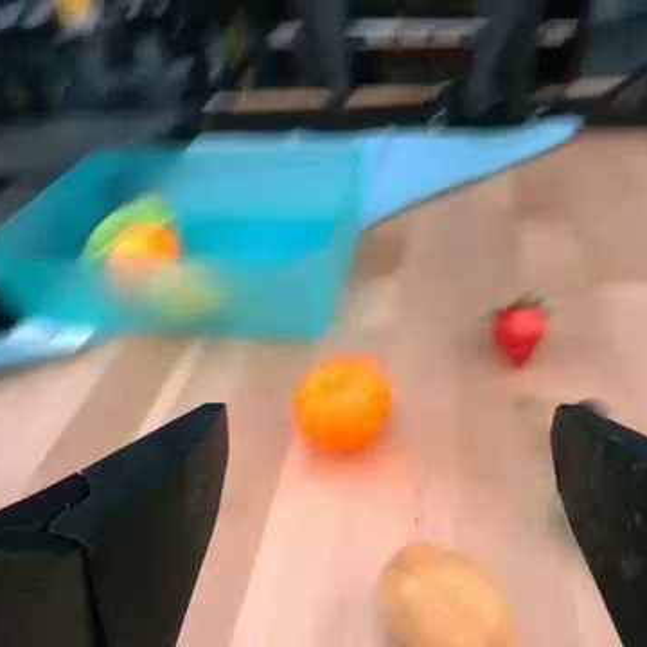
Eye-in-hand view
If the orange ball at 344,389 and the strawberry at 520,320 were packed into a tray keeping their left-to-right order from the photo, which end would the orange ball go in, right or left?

left

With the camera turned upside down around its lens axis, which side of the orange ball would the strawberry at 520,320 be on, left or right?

left

